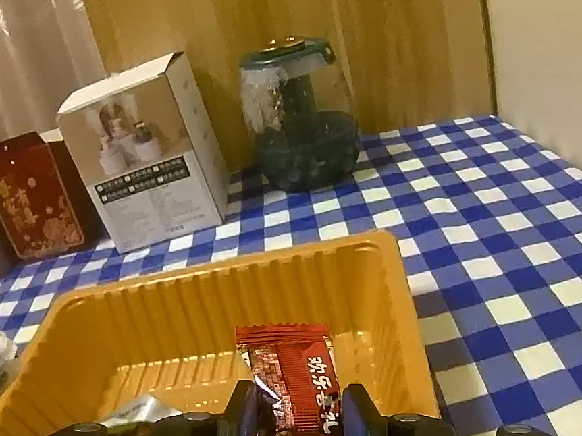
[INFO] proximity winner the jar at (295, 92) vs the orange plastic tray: orange plastic tray
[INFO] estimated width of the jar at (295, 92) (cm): 12.0
